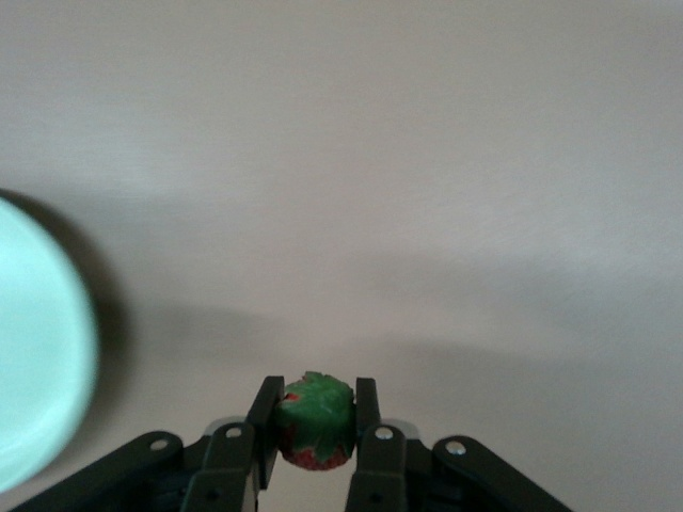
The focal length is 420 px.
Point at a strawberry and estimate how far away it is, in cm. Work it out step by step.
Pixel: (317, 421)
Edge pixels: (300, 468), (331, 376)
Size in pixels = √((331 − 300)² + (468 − 376)²) = 97 px
Actual size ≈ 3.1 cm
Depth = focal length × actual size / size in pixels = 420 × 3.1 / 97 = 13.4 cm
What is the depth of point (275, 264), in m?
0.266
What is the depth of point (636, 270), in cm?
27.3
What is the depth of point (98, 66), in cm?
25.3
